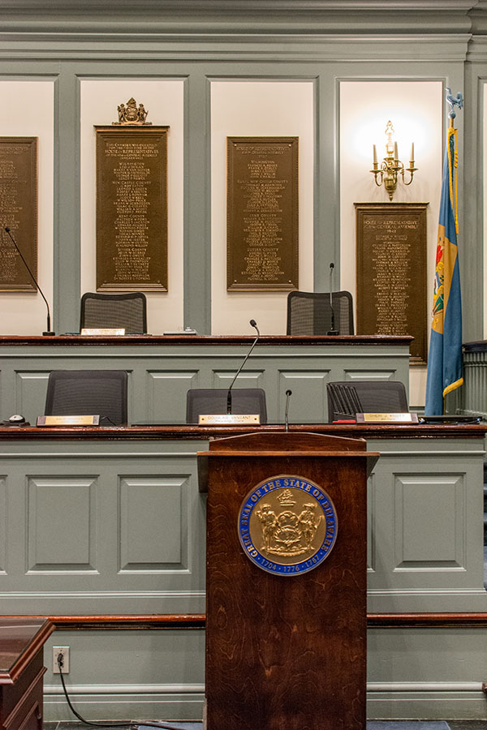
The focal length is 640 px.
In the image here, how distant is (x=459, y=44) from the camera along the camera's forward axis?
5719mm

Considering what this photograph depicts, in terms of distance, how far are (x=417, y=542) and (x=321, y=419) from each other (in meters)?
1.70

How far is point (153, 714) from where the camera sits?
87.4 inches

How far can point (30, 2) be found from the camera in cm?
554

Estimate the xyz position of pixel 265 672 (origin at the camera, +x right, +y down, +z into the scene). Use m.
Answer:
(0.06, 0.76, 1.60)

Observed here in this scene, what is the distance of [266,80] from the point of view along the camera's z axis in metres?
5.72

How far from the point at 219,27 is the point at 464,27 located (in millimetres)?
2173

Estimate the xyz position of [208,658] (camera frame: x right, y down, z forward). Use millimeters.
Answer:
(-89, 738, 1615)

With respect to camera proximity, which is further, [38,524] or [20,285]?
[20,285]

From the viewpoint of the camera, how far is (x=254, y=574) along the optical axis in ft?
5.29

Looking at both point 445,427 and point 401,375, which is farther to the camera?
point 401,375

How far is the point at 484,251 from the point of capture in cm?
580

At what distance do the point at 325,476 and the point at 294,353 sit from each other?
7.65ft

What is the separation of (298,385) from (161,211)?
2.54 metres

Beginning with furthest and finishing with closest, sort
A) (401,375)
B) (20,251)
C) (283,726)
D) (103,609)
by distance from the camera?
(20,251) > (401,375) > (103,609) > (283,726)

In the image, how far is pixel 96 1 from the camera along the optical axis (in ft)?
18.3

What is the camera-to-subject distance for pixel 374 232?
18.8 feet

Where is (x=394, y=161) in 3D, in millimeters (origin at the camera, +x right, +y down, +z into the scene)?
(1332, -1806, 5680)

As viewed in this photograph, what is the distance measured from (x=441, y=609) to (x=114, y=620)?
44.6 inches

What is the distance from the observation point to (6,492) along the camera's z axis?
7.38ft

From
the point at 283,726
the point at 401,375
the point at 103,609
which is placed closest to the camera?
the point at 283,726

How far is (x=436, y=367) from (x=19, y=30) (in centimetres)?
466

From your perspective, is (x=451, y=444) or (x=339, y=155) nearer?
(x=451, y=444)
